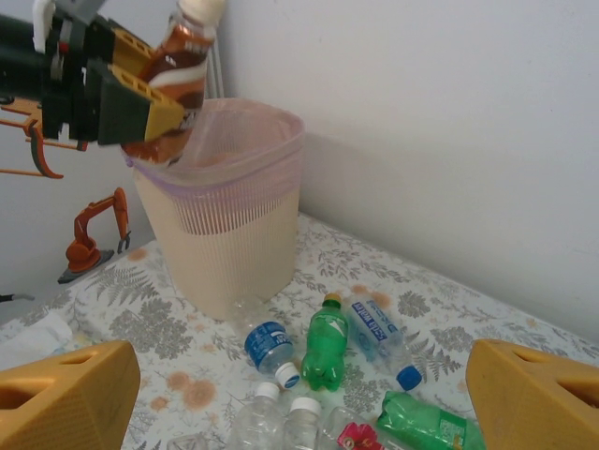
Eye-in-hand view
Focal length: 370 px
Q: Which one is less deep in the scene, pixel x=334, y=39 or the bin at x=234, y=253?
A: The bin at x=234, y=253.
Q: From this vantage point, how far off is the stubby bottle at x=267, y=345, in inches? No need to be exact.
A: Roughly 21 inches.
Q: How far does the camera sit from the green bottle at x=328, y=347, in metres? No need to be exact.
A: Roughly 0.53 metres.
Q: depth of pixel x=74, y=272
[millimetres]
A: Roughly 785 millimetres.
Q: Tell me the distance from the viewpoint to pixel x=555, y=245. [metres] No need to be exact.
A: Roughly 0.61 metres.
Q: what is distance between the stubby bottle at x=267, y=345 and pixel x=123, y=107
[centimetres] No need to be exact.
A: Roughly 37 centimetres.
